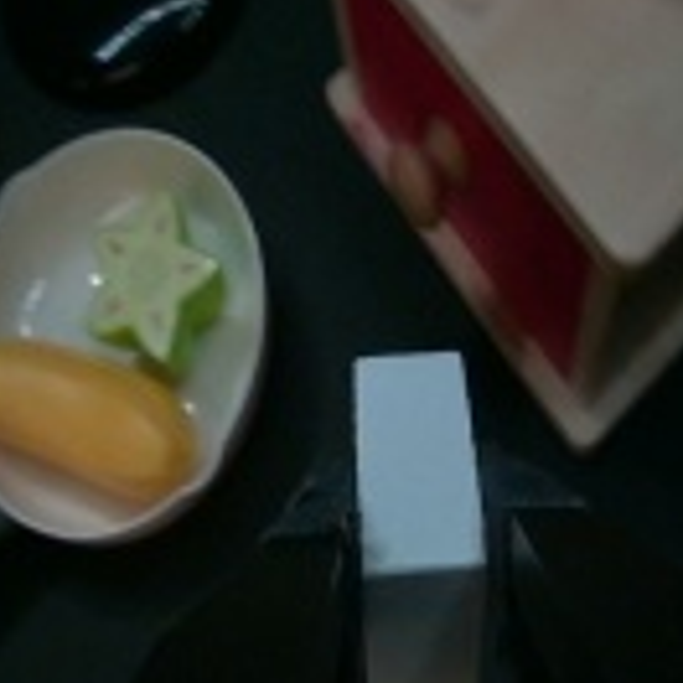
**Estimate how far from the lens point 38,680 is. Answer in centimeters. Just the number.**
29.3

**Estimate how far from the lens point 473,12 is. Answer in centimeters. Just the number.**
20.7

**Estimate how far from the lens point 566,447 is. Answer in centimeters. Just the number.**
28.3

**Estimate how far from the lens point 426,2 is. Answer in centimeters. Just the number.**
21.0

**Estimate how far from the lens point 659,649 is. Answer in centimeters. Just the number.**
8.0

